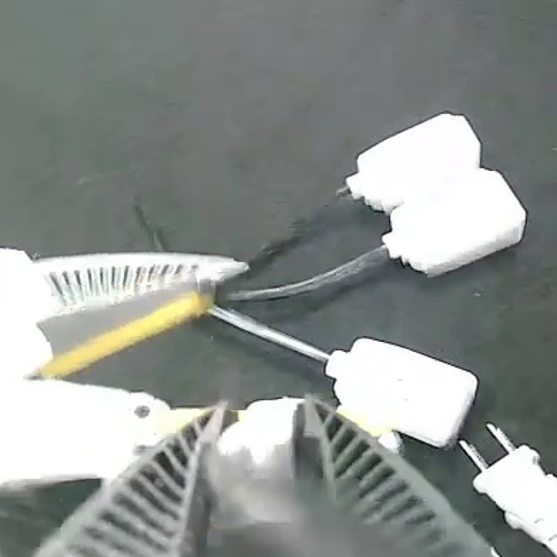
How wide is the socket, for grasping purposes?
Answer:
Approx. 1.3 in.
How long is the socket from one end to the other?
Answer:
Approx. 2.4 in.
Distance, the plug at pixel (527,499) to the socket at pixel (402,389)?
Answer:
Approx. 2.4 in.
